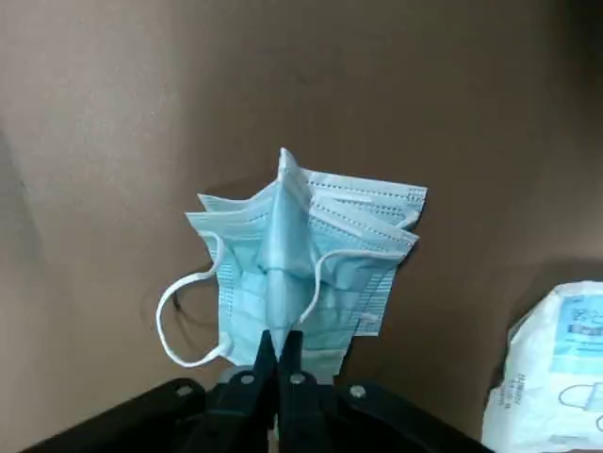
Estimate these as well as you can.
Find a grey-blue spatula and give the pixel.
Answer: This image doesn't seem to have a grey-blue spatula in it.
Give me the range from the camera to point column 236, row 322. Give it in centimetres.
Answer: That's 19.1 cm.
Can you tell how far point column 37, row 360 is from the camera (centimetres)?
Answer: Roughly 22.2 cm from the viewpoint.
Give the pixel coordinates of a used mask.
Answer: column 301, row 256
